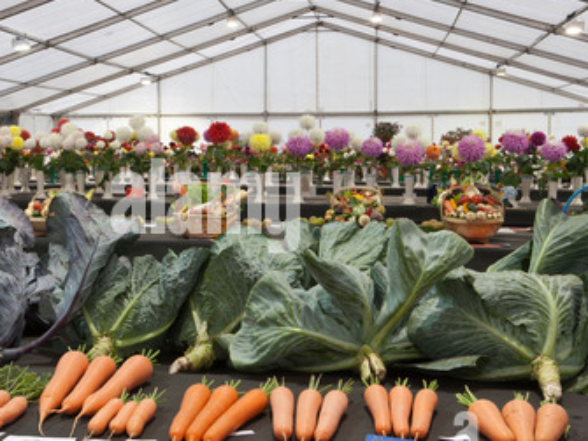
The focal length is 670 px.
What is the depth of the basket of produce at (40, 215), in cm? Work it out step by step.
Edge pixels: (49, 189), (37, 236)
True size ≈ 22.5 cm
Size in pixels = √((49 − 37)² + (236 − 189)²) = 49 px
Distance from the camera = focal length × true size ÷ size in pixels = 670 × 22.5 ÷ 49 = 307.7 cm
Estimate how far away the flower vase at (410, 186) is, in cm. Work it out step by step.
Edge pixels: (410, 173), (409, 204)
True size ≈ 20.1 cm
Size in pixels = √((410 − 409)² + (204 − 173)²) = 31 px
Distance from the camera = focal length × true size ÷ size in pixels = 670 × 20.1 ÷ 31 = 434.4 cm
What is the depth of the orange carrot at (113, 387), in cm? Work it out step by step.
Edge pixels: (80, 417), (143, 355)
True size ≈ 16.6 cm
Size in pixels = √((143 − 80)² + (417 − 355)²) = 88 px
Distance from the camera = focal length × true size ÷ size in pixels = 670 × 16.6 ÷ 88 = 126.4 cm
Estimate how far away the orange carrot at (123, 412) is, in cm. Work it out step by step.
Edge pixels: (135, 394), (114, 436)
True size ≈ 7.6 cm
Size in pixels = √((135 − 114)² + (436 − 394)²) = 47 px
Distance from the camera = focal length × true size ÷ size in pixels = 670 × 7.6 ÷ 47 = 108.3 cm
